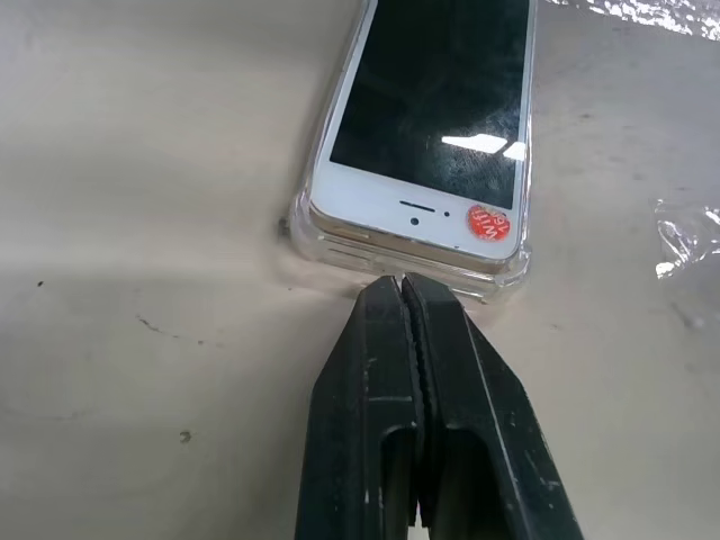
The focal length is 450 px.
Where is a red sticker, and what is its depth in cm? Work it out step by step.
Location: (488, 224)
Edge pixels: (468, 218), (509, 231)
Span in pixels = sqrt((509 - 468)^2 + (231 - 218)^2) = 43 px
Real span: about 1.1 cm
Depth = focal length * real span / span in pixels = 450 * 1.1 / 43 = 11.5 cm
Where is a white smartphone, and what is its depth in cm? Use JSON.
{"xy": [421, 160], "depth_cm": 12.0}
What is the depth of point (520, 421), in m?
0.060
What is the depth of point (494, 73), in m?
0.138
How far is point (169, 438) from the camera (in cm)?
8.7
